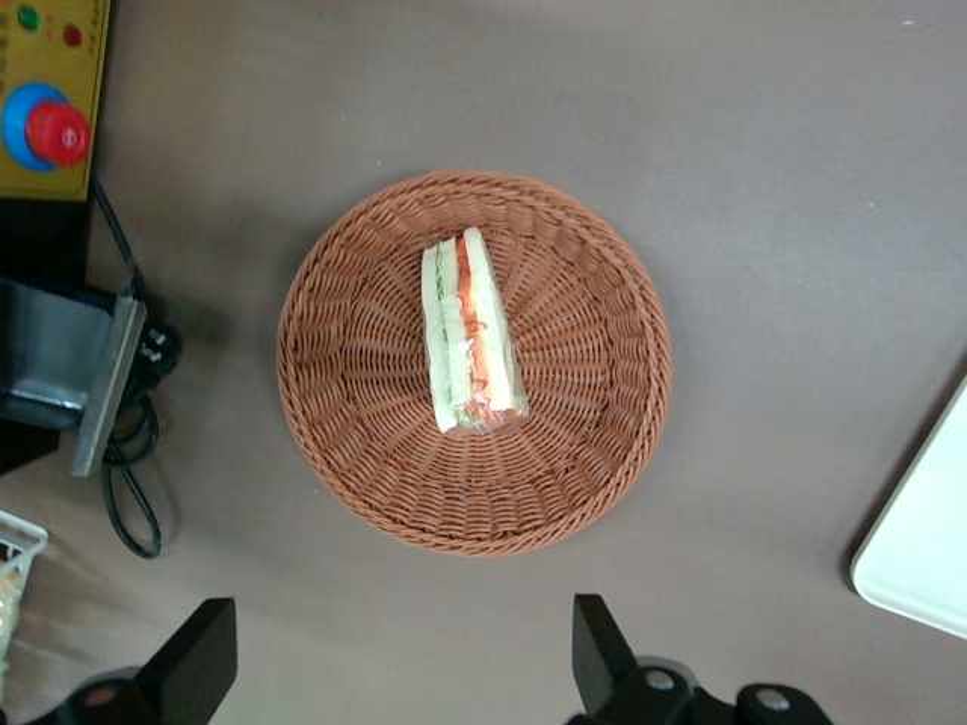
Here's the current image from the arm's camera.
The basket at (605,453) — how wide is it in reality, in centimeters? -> 29.0
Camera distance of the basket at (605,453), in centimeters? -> 45.6
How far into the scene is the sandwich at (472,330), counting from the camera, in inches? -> 14.9
